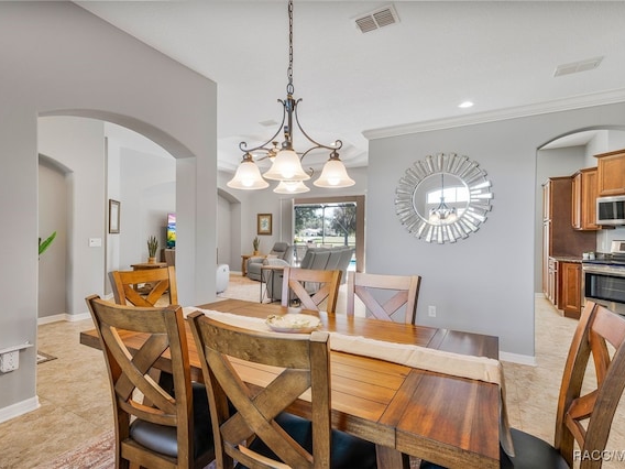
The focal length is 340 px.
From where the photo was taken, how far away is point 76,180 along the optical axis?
4.45 m

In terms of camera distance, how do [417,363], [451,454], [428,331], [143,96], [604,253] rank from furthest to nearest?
[604,253] > [143,96] > [428,331] > [417,363] > [451,454]

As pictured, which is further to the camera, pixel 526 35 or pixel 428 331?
pixel 526 35

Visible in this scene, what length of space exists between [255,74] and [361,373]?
270 centimetres

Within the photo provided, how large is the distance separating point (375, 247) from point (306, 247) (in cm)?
498

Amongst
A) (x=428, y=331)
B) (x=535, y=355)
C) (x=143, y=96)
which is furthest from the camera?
(x=535, y=355)

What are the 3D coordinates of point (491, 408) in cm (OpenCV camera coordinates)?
(52, 51, 101)

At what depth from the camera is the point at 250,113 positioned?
13.0 feet

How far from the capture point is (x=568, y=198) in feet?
19.2

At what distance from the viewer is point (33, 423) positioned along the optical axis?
2.09 m

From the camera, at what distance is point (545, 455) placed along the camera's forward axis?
1228 millimetres

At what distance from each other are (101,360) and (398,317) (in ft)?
10.7

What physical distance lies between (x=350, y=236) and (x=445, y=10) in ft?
22.2

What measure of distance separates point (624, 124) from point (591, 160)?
122 inches

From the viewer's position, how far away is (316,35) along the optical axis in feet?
7.91

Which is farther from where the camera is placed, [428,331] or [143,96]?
[143,96]

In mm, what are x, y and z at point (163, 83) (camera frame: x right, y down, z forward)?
(-1250, -1265, 2778)

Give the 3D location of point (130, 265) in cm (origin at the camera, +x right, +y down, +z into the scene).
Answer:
(-350, 60, 636)

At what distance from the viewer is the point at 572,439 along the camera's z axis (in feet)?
4.16

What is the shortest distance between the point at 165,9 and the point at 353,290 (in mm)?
2245

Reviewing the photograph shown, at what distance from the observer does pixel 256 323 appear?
1845 mm

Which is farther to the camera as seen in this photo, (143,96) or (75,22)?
(143,96)

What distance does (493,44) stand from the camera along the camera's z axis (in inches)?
97.5
